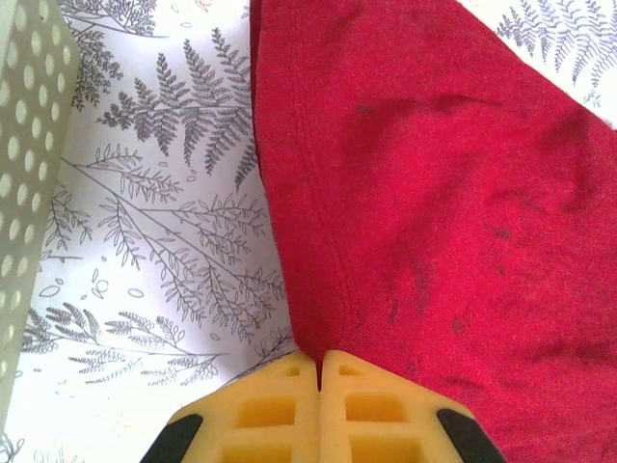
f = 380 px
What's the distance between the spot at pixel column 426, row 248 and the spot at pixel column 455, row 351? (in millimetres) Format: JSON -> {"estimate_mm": 66}
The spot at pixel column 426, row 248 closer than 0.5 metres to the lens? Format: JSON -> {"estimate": true}
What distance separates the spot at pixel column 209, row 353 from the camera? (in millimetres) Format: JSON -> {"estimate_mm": 201}
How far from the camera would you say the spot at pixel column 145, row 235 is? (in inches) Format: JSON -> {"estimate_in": 8}
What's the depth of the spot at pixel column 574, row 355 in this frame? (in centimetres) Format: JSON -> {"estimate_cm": 25}
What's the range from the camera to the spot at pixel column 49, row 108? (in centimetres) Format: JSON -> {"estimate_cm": 17}
